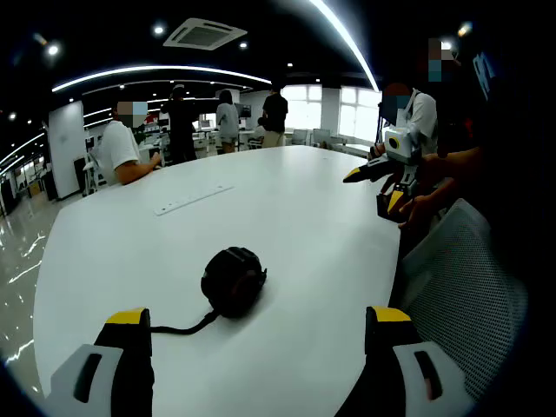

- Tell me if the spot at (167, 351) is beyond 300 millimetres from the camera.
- No
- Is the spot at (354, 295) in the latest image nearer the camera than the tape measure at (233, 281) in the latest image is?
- No
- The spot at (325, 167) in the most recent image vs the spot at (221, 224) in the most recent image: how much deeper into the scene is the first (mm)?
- ~522 millimetres
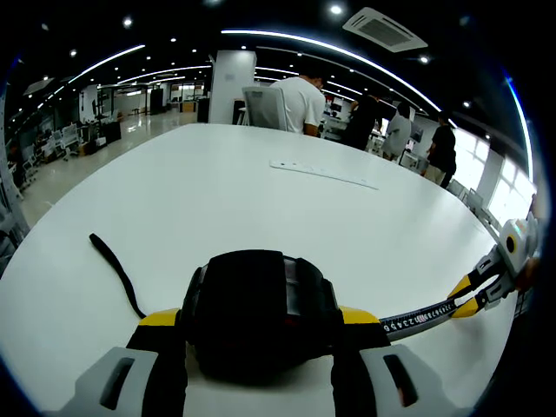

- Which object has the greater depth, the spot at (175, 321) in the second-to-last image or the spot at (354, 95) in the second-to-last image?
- The spot at (354, 95) in the second-to-last image
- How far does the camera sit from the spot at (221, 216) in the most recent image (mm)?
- ~227 millimetres
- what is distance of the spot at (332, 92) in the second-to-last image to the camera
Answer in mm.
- ~4367 millimetres
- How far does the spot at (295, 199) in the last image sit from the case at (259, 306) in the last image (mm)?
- ~230 millimetres
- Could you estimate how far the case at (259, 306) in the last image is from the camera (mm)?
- ~64 millimetres
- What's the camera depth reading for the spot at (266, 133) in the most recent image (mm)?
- ~645 millimetres
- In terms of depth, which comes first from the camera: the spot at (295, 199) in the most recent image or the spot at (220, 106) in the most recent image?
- The spot at (295, 199) in the most recent image
